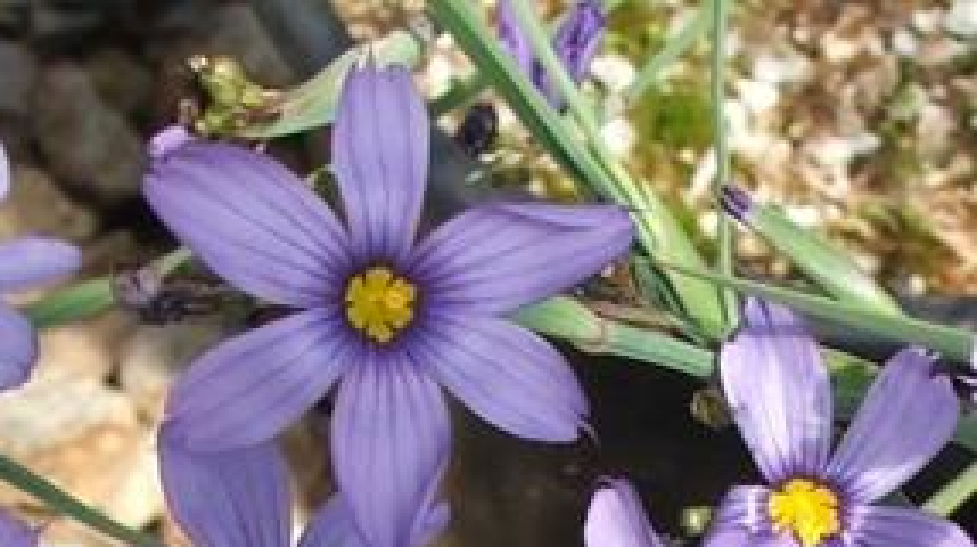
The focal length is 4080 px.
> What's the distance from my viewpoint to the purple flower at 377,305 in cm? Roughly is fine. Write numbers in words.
Twenty-two centimetres
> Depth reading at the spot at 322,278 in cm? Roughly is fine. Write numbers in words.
Twenty-two centimetres
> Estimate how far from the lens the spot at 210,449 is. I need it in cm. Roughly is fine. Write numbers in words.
Twenty-one centimetres
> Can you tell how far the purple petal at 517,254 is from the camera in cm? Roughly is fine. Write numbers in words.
Twenty-one centimetres
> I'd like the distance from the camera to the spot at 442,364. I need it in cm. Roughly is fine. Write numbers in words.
Twenty-one centimetres
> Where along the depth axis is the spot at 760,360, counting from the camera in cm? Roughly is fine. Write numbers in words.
Twenty-three centimetres
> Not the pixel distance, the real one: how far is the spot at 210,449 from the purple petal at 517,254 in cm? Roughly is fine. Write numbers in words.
Two centimetres
